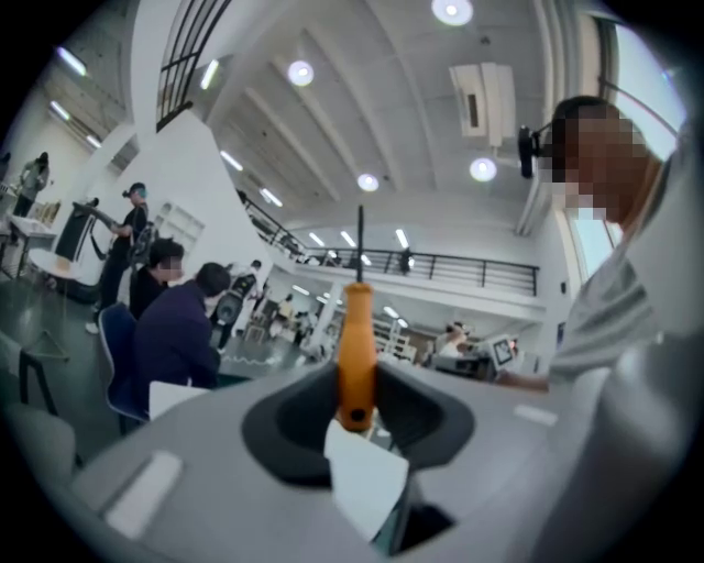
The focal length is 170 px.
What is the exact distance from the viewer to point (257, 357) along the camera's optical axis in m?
2.60

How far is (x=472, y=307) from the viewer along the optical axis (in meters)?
2.87

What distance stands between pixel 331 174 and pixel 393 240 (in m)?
3.80

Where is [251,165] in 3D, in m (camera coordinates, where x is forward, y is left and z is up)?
(5.847, 4.584, 5.246)

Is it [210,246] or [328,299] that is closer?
[210,246]

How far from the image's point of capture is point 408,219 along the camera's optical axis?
4.92 m

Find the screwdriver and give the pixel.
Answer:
(354, 345)

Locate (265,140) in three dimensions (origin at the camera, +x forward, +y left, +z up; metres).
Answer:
(4.585, 3.244, 5.258)

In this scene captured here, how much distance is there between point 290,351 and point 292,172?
6.79 m

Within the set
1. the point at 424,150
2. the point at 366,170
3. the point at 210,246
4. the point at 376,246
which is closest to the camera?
the point at 210,246

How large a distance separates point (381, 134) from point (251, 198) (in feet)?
21.63

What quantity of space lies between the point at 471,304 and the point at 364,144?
5.30m

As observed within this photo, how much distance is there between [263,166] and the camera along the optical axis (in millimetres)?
5863

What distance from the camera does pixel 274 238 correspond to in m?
5.62

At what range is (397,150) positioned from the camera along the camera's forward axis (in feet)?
13.20

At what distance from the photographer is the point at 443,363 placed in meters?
0.32

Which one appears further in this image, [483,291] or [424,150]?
[424,150]

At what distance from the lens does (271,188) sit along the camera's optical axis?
697.9 cm
